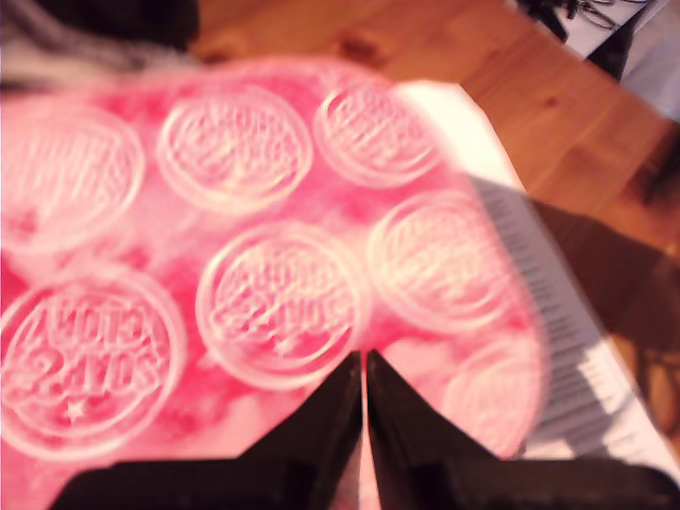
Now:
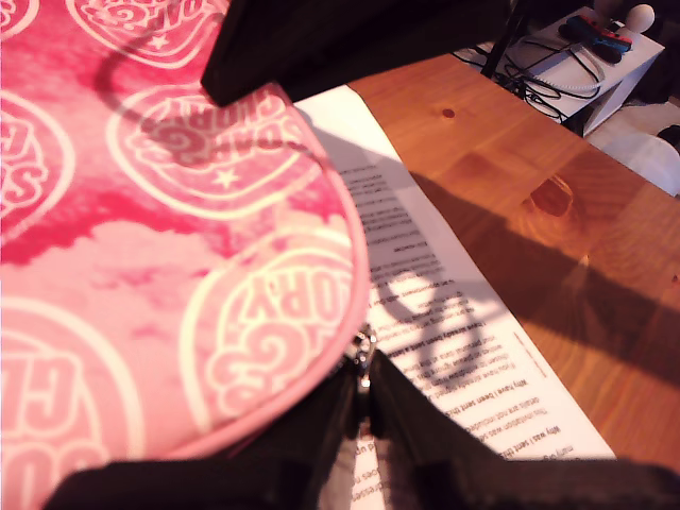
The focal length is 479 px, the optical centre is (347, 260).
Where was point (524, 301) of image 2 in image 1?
[623, 290]
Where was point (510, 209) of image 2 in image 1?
[608, 206]
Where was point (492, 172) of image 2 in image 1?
[592, 165]
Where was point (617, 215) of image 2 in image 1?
out of view
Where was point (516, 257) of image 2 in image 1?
[616, 250]
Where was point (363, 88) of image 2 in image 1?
[474, 84]
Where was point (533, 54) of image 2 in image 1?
out of view
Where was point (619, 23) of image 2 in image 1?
out of view
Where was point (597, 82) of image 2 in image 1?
out of view
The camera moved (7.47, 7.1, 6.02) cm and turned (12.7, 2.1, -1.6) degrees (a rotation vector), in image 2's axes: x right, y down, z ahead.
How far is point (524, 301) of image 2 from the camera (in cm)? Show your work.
In image 1: (623, 290)
Lens distortion: small
With the camera's turn undone = (623, 290) rotated by (-12.7, -2.1, 1.6) degrees = (608, 406)
Shift in y = 406 - 301 = 105 px
Pixels from centre = 406 - 260 = 146 px
Depth = (focal length * move down - pixels from centre * move ahead) / shift = (479 * 7.1 - 146 * 6.02) / 105 = (3400.9 - 878.92) / 105 = 2521.98 / 105 = 24.0 cm
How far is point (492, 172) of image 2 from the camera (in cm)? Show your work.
In image 1: (592, 165)
Lens distortion: small
With the camera's turn undone = (592, 165) rotated by (-12.7, -2.1, 1.6) degrees = (567, 279)
Shift in y = 279 - 172 = 107 px
Pixels from centre = 279 - 260 = 19 px
Depth = (focal length * move down - pixels from centre * move ahead) / shift = (479 * 7.1 - 19 * 6.02) / 107 = (3400.9 - 114.38) / 107 = 3286.52 / 107 = 30.7 cm
